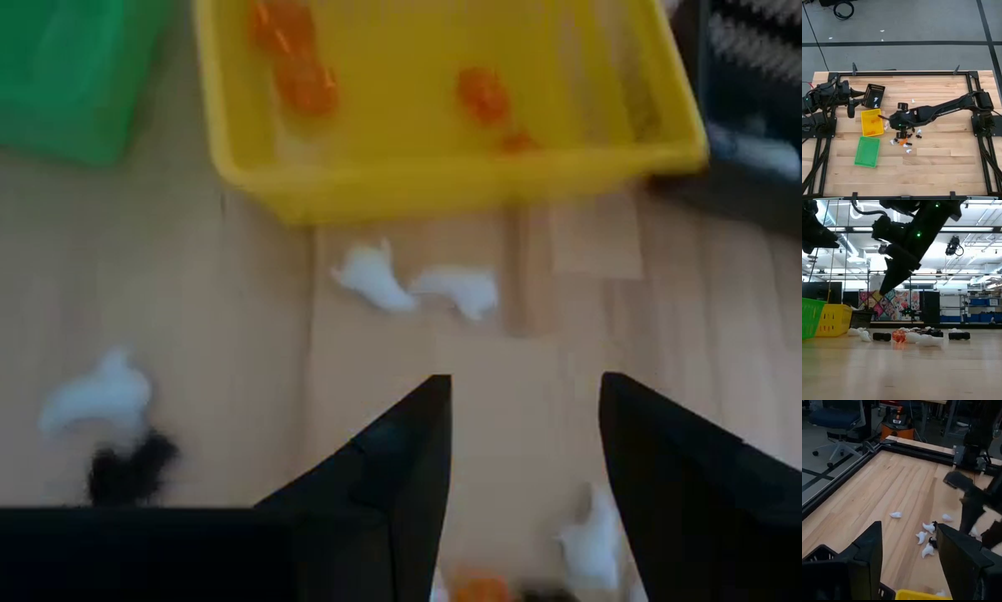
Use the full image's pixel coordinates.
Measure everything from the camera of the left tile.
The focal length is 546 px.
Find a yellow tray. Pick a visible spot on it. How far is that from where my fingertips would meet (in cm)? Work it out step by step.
Where the fingertips would meet: at (523, 396), depth: about 10.9 cm
Yellow tray: at (468, 176), depth: about 16.0 cm
Ahead = object depth - fingertip depth = 16.0 - 10.9 = 5.1 cm
Right of the fingertips: about -1.1 cm
Down from the fingertips: about -5.6 cm
Straight-line distance = sqrt(ahead^2 + right^2 + down^2) = sqrt(5.1^2 + (-1.1)^2 + (-5.6)^2) = 7.7 cm
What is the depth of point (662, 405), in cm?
8.9
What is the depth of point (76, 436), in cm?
15.8
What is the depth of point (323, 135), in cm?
20.1
